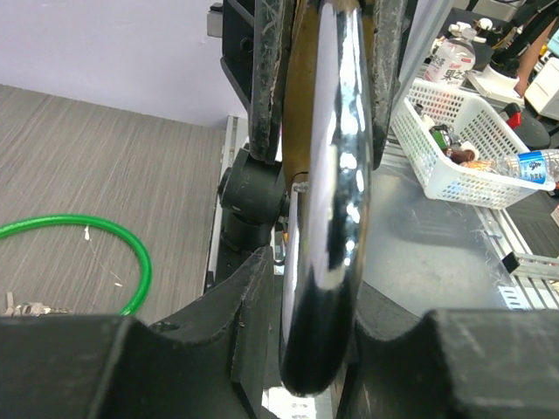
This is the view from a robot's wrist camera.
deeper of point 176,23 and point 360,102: Point 176,23
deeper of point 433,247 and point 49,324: Point 433,247
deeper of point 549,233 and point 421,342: Point 549,233
